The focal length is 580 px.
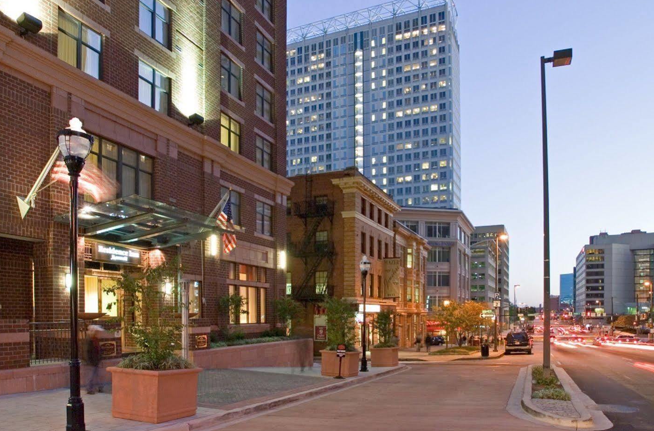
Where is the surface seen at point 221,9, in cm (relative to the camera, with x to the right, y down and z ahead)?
(-540, -1051, 3029)

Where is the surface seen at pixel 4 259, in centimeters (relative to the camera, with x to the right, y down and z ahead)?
(-1003, 139, 1825)

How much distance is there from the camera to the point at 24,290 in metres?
18.6

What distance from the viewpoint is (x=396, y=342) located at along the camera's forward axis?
98.4 feet

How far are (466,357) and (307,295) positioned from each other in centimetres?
1284

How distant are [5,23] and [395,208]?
42.8m

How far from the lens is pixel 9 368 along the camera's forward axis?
45.6 ft

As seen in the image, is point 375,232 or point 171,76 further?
point 375,232

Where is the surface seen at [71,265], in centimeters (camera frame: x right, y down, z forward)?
(-449, 88, 1027)

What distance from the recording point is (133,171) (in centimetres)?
2314

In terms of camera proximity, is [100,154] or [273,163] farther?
[273,163]

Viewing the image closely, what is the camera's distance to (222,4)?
30.6 meters

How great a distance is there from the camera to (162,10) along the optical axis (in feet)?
85.2

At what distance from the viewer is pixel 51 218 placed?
18612mm

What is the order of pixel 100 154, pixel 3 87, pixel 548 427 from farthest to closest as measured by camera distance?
pixel 100 154, pixel 3 87, pixel 548 427

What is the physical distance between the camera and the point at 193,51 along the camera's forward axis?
90.5 ft

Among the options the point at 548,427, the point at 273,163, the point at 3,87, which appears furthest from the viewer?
the point at 273,163

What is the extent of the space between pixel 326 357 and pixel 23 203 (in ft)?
36.7

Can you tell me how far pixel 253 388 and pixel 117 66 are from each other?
44.4 feet

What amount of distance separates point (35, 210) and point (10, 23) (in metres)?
5.61

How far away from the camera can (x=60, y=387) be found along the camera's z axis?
1523cm

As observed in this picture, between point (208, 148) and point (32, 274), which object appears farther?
point (208, 148)

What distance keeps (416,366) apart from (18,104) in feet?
74.8
